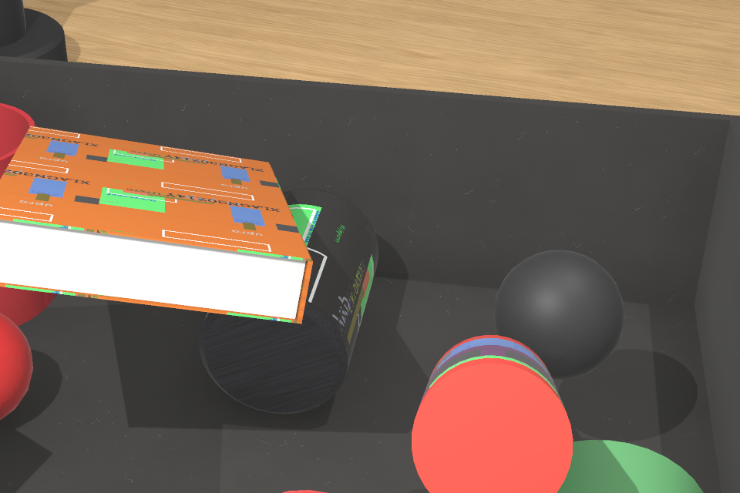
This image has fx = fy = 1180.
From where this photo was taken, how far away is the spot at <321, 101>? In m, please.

The camera is separated from the spot at <321, 101> by 0.655 metres.

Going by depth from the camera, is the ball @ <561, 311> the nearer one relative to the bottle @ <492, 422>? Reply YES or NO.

NO

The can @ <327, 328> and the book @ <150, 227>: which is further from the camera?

Seen from the camera, of the can @ <327, 328> and the book @ <150, 227> the further one is the can.

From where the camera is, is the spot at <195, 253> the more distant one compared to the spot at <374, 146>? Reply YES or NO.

NO

